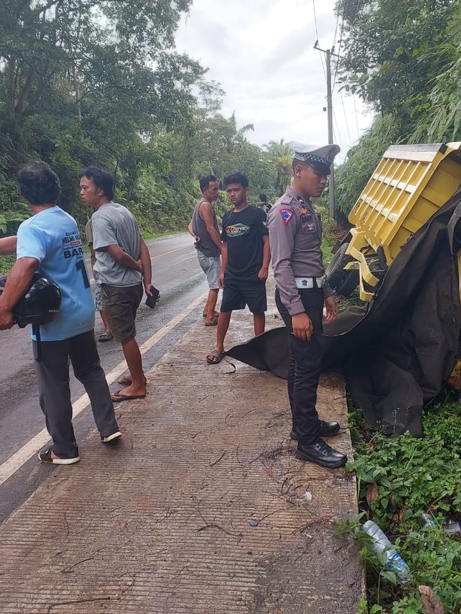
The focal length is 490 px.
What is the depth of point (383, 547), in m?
2.33
